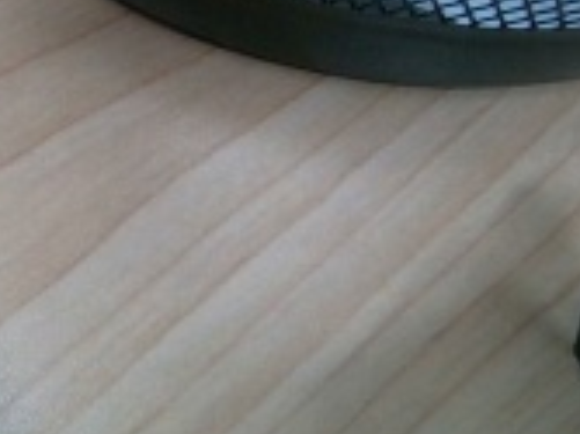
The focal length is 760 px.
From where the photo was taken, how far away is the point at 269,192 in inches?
4.85

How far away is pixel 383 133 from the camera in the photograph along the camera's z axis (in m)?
0.131

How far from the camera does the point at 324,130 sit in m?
0.129

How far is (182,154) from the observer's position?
0.123 metres

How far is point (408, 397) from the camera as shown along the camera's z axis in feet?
0.374

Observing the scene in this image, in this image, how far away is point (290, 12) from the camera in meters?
0.118

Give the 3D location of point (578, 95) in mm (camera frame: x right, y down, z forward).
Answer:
(49, -21, 139)

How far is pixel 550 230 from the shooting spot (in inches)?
5.05

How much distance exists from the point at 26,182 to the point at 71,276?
0.018m

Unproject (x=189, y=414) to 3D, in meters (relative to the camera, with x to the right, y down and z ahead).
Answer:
(-0.015, 0.029, 0.108)

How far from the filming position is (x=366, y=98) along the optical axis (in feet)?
0.434

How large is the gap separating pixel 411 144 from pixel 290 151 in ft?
0.067

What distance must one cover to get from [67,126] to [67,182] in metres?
0.010

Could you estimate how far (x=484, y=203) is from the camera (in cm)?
12.8

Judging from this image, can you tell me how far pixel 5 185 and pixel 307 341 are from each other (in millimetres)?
54

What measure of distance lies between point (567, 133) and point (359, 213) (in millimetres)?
40

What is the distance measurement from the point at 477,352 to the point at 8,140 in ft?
0.266

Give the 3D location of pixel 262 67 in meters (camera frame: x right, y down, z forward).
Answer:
(-0.005, -0.026, 0.131)
